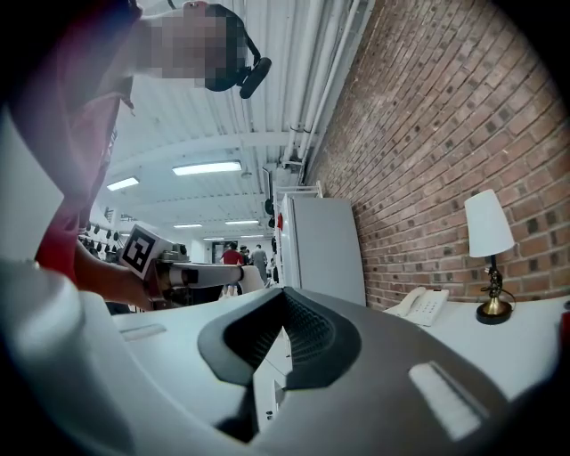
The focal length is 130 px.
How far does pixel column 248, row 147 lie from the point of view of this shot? I'd say 83.2in.
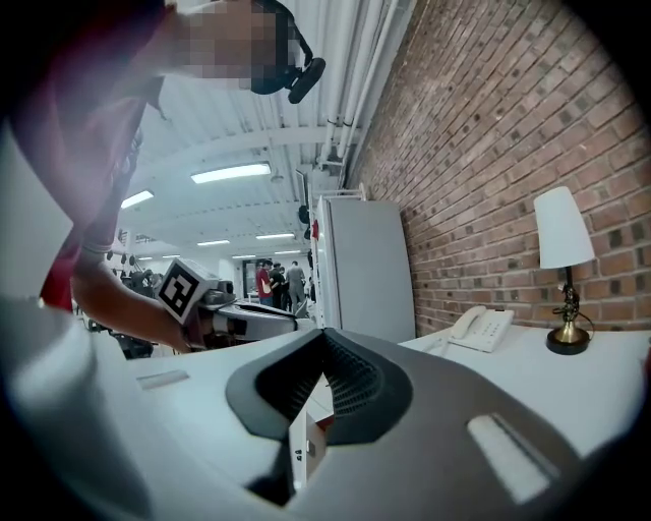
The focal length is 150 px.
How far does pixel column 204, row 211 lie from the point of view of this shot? I'd say 129.8in.
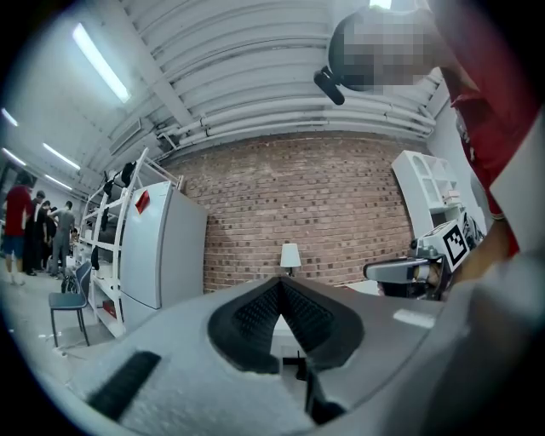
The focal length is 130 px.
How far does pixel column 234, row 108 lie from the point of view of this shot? I'd say 55.3in.
